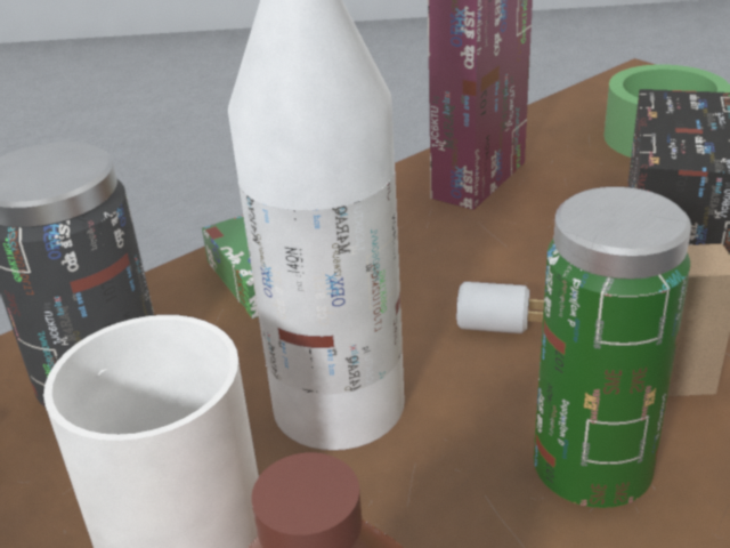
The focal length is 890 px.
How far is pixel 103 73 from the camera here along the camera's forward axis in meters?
2.751

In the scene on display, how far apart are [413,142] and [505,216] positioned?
1.571 m

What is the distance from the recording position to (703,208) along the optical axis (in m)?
0.575

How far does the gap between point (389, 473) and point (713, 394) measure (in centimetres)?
19.2

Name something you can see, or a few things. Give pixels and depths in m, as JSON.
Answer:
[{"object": "box", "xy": [686, 156], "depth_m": 0.577}, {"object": "charger", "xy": [496, 307], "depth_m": 0.548}, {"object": "jar", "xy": [608, 343], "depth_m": 0.380}]

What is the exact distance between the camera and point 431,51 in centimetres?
64.3

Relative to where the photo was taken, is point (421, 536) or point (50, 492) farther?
point (50, 492)

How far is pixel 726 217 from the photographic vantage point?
575mm

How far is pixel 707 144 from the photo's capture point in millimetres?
590

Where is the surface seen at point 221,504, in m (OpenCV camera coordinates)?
(-0.060, 0.097, 0.376)

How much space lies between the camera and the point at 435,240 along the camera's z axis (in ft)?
2.166

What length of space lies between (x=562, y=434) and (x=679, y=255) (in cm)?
10.6

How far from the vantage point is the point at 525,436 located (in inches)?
19.18

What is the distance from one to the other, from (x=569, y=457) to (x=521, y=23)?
1.215 feet

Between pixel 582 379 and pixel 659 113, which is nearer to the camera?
pixel 582 379

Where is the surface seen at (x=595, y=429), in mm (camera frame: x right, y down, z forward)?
(106, 71, 409)

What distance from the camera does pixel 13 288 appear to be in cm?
46.8

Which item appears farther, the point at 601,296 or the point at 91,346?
the point at 91,346
